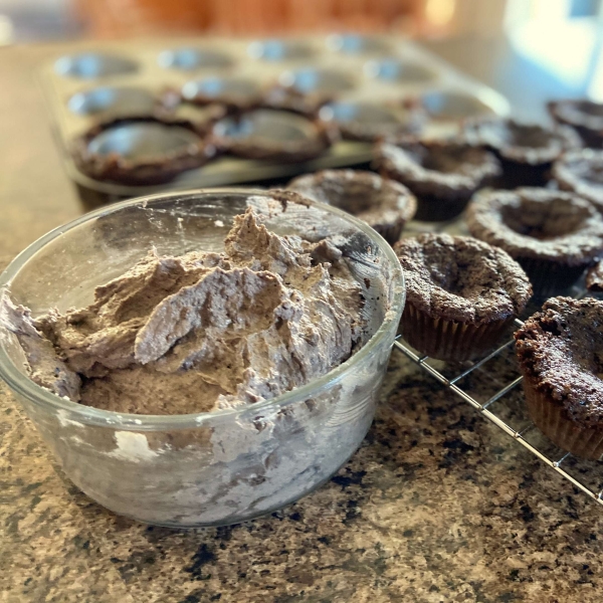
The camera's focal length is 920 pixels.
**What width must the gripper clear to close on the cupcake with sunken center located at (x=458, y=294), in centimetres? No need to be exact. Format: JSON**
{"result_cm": 7}

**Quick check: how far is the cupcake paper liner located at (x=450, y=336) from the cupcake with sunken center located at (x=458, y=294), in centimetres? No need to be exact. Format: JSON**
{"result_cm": 3}

